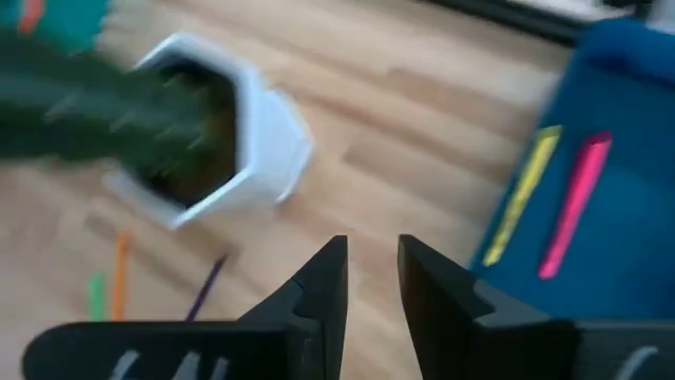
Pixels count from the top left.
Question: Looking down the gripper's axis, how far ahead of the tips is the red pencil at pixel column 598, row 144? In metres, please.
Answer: about 0.199 meters

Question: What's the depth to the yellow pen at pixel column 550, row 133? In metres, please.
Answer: about 0.311 meters

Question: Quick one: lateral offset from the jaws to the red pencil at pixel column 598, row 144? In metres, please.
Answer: 0.214 meters right

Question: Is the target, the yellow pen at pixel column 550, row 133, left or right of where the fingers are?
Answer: right

